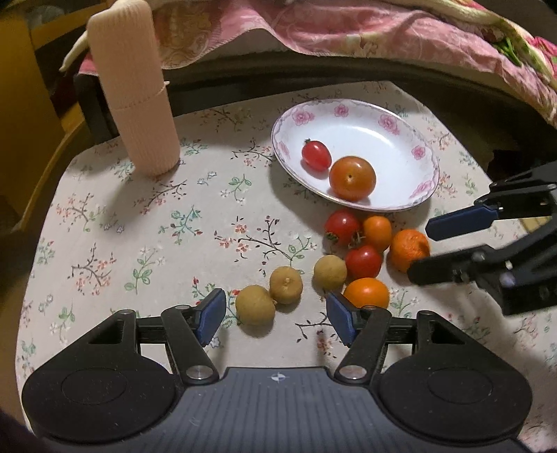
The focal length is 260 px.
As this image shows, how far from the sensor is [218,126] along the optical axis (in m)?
0.311

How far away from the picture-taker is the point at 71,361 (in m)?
0.048

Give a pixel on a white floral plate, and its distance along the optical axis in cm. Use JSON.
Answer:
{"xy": [383, 115], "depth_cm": 28.9}

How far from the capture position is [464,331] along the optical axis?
0.174 m

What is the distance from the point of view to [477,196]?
256 millimetres

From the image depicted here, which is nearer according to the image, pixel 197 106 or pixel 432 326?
pixel 432 326

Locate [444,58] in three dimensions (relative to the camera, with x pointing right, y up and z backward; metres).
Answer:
(0.279, 0.293, -0.290)

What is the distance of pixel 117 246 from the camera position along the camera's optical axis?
0.212m

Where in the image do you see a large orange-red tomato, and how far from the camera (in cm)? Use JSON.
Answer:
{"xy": [352, 178], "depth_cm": 21.3}

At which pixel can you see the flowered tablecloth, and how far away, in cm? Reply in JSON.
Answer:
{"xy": [139, 226], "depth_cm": 22.6}

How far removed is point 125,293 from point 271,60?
0.316 meters

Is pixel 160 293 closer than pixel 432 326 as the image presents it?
No

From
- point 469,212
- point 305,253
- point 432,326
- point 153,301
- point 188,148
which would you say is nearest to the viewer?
point 432,326

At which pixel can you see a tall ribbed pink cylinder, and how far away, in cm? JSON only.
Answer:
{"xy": [134, 87], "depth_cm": 17.1}

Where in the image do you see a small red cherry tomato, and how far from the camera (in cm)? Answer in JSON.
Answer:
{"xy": [315, 155], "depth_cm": 24.5}

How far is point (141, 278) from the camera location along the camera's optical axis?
19.7cm

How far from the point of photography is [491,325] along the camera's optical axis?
0.567ft

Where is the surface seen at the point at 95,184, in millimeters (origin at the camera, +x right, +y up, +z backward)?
(-224, 61, -257)

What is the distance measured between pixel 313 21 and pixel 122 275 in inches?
13.88

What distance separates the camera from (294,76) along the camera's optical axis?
294 mm

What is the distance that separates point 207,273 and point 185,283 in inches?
0.79

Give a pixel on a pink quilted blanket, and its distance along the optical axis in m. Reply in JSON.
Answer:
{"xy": [348, 28], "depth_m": 0.252}

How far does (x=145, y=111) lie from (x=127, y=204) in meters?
0.100
